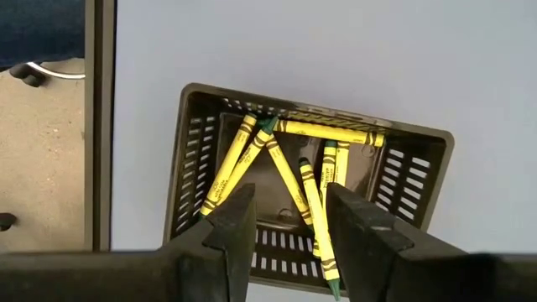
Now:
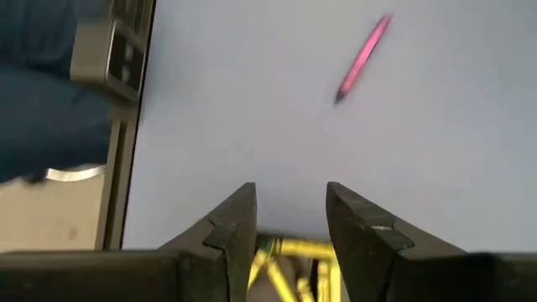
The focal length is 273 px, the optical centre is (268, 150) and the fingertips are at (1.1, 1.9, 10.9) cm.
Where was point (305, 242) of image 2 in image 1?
[312, 124]
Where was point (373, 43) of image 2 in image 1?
out of view
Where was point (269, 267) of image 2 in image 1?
[270, 148]
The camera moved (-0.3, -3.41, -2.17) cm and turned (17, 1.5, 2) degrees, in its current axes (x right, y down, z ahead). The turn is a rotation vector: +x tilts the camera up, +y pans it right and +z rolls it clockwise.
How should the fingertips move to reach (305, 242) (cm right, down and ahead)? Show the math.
In image 1: (312, 124)
Lens distortion: small
Without the rotation = (312, 124) rotated by (-17, -1.5, -2) degrees = (306, 204)
Disparity in y = 204 − 242 = -38 px
Pixels from centre = 204 − 150 = 54 px
Depth = (focal length × move down − pixels from centre × move ahead) ÷ disparity = (273 × (-3.41) − 54 × (-2.17)) ÷ (-38) = (-930.93 − (-117.18)) ÷ (-38) = -813.75 ÷ (-38) = 21.4 cm
Right of the camera = (x − centre x) × depth ÷ focal length = (305 − 268) × 21.4 ÷ 273 = 2.9 cm
Down from the camera = (y − centre y) × depth ÷ focal length = (242 − 150) × 21.4 ÷ 273 = 7.2 cm
Offset = (right, down, depth) − fingertips = (2.9, 7.2, 21.4) − (1.1, 1.9, 10.9) = (1.8, 5.3, 10.5) cm
Would closing now pinch that exact spot? no
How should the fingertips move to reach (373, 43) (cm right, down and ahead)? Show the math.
In image 1: out of view, so can't triangulate
Depth ≈ 23.6 cm
Right of the camera = (x − centre x) × depth ÷ focal length = (373 − 268) × 23.6 ÷ 273 = 9.1 cm
Down from the camera = (y − centre y) × depth ÷ focal length = (43 − 150) × 23.6 ÷ 273 = -9.2 cm
Offset = (right, down, depth) − fingertips = (9.1, -9.2, 23.6) − (1.1, 1.9, 10.9) = (8.0, -11.1, 12.7) cm
Would closing now pinch that exact spot? no
